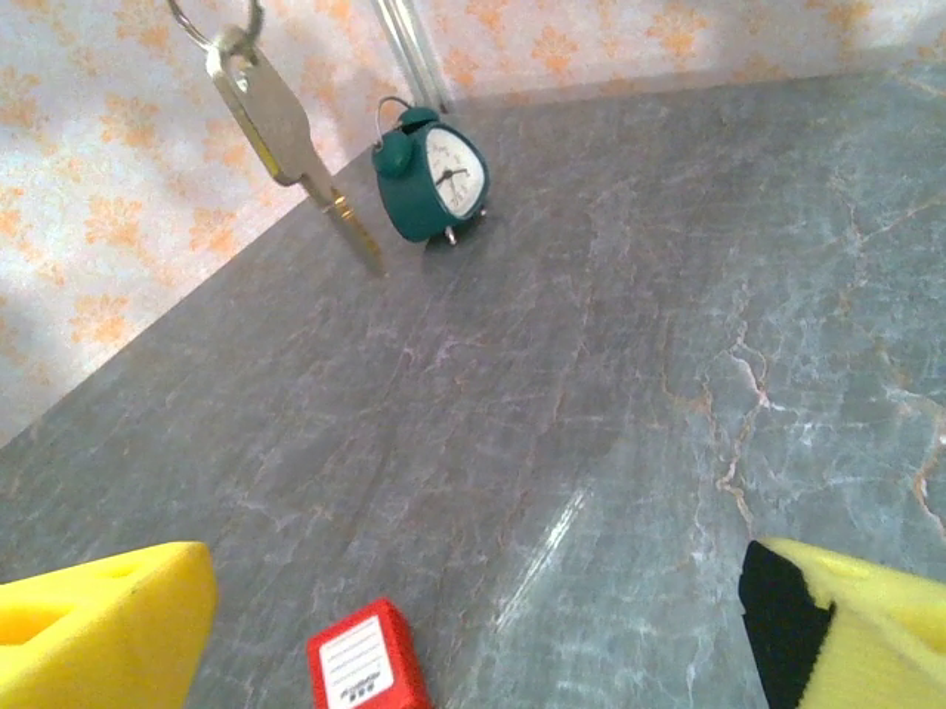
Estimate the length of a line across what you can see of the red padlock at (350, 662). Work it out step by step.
Real size ≈ 4.2 cm
Edges: (310, 669), (415, 652)
Size in the image = √((415 - 310)² + (669 - 652)²) = 106 px
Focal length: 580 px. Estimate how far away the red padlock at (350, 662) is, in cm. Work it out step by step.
Depth = focal length · real size / size in the image = 580 · 4.2 / 106 = 23.0 cm
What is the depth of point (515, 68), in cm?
69.4
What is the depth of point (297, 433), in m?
0.37
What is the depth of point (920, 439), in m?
0.23
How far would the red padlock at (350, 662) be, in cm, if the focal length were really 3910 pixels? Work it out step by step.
Depth = focal length · real size / size in the image = 3910 · 4.2 / 106 = 154.9 cm
